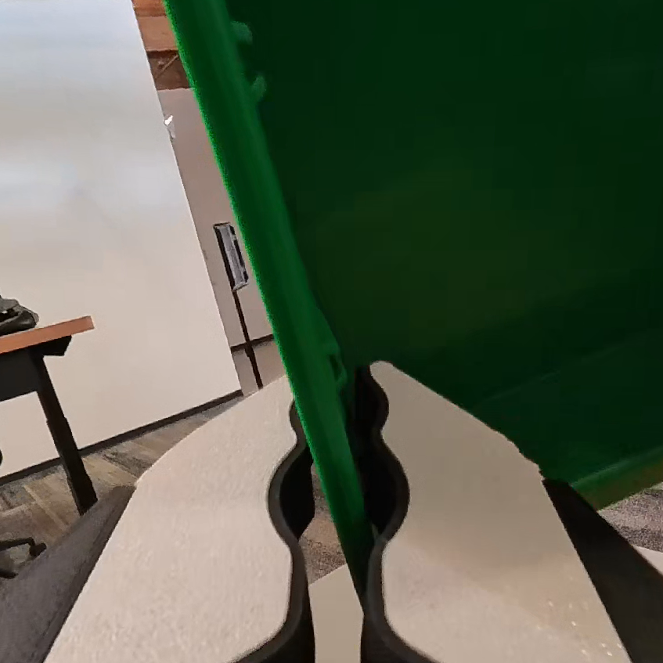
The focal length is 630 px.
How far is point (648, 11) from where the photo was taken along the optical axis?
173mm

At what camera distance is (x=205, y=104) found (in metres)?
0.081

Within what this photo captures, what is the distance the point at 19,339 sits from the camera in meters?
1.393

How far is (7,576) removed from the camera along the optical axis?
2260mm

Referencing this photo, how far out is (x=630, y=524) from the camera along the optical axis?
178.5 centimetres

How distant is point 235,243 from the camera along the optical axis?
3.214 metres

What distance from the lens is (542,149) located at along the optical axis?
0.580 feet

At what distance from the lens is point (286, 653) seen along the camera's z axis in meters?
0.065

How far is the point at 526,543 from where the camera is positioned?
0.262ft
